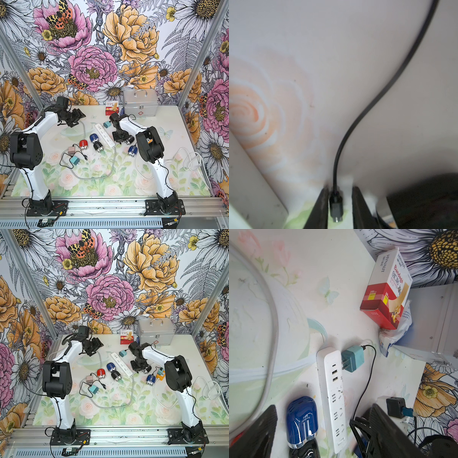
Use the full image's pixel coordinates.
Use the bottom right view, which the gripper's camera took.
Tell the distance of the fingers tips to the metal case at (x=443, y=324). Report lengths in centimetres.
34.1 centimeters
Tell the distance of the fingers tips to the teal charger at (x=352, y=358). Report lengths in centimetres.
18.0 centimeters
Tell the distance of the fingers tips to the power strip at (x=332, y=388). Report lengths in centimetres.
15.2 centimeters
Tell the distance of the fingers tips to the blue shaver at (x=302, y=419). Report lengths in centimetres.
13.4 centimeters
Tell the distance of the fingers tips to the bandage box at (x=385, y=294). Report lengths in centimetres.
25.1 centimeters
